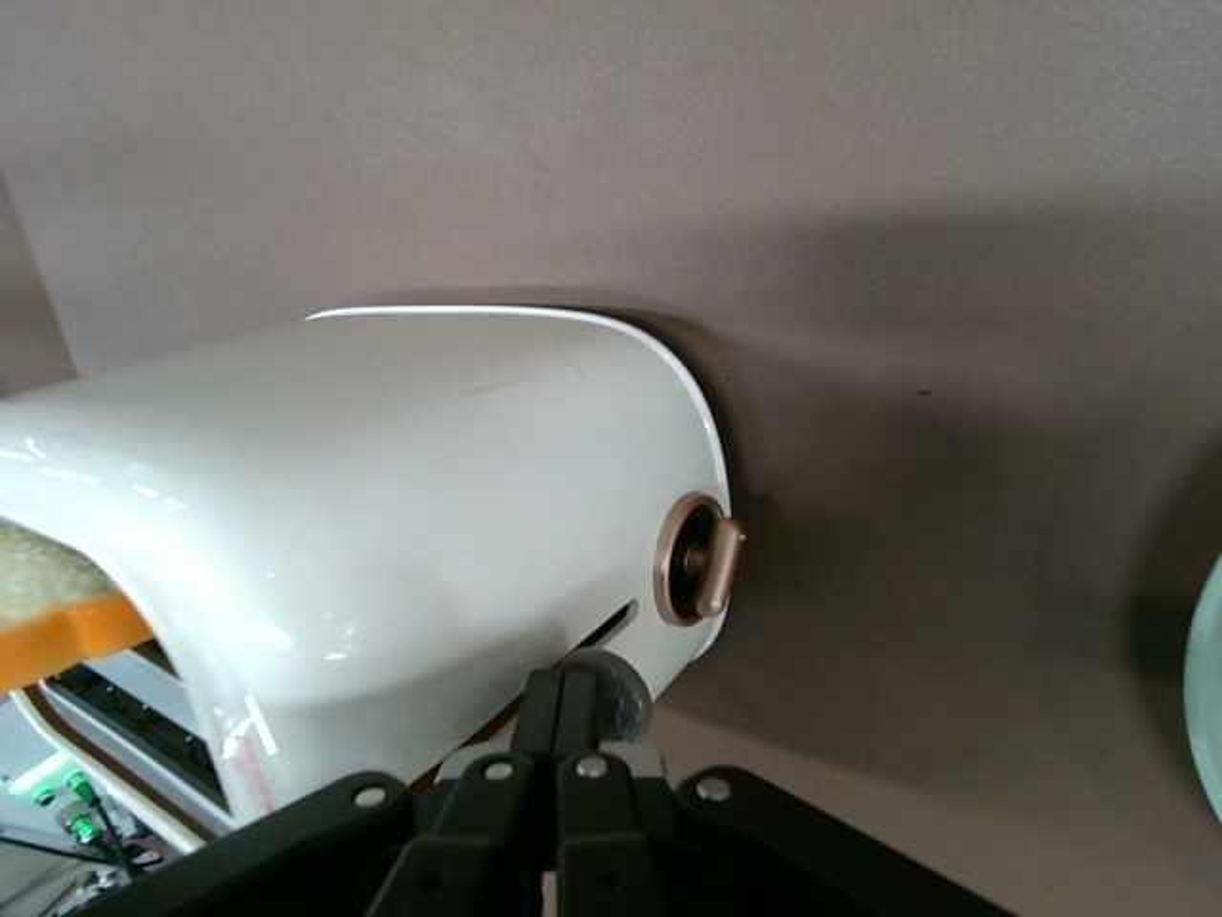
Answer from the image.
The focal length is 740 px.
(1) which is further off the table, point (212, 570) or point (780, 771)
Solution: point (212, 570)
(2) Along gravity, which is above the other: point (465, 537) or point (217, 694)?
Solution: point (217, 694)
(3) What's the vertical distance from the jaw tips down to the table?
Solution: 113 mm
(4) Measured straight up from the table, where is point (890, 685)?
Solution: 0 mm
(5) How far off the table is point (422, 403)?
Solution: 98 mm
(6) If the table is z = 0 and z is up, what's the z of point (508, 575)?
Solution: 109 mm
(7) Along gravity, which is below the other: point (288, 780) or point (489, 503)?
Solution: point (489, 503)
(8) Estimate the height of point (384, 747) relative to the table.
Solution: 146 mm
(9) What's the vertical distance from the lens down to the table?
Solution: 208 mm
